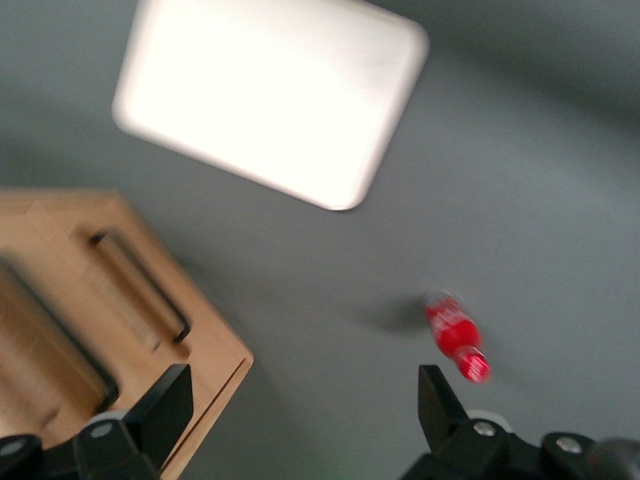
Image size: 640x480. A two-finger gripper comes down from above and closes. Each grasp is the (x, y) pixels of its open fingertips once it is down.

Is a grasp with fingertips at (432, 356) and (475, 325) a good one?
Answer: No

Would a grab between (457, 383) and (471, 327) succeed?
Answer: Yes

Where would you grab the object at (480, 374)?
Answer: [[442, 368], [485, 336]]

